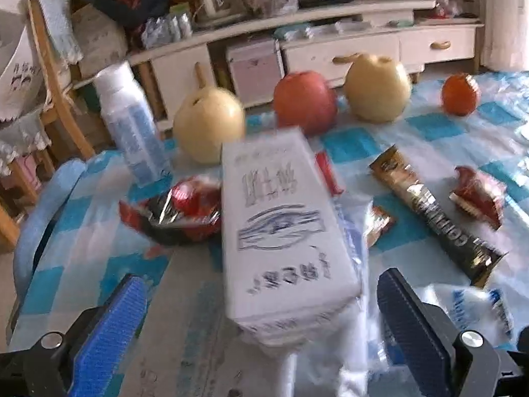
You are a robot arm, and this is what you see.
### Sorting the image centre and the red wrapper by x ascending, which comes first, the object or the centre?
the object

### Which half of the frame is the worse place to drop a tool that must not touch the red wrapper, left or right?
left

